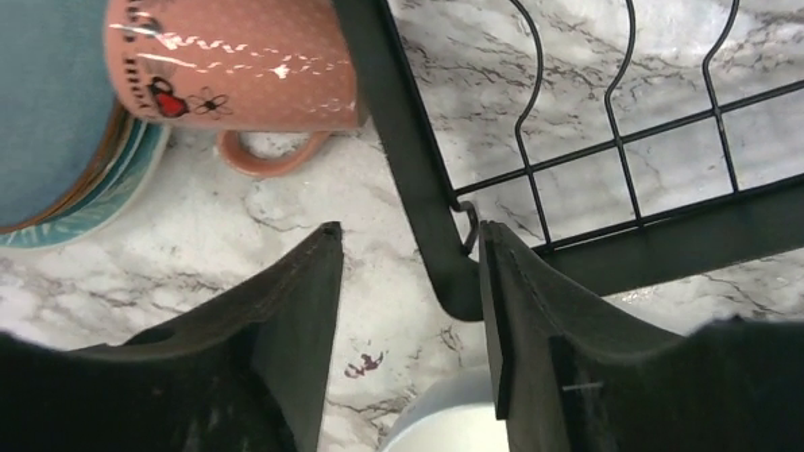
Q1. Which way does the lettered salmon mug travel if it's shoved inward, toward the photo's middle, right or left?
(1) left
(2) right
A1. 2

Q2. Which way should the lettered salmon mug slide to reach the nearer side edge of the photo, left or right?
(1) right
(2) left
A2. 2

